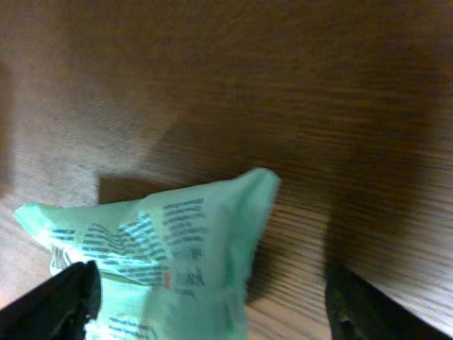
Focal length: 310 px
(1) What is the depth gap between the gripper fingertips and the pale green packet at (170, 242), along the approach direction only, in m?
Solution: 0.012
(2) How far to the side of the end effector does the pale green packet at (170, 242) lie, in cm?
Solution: left 1.1
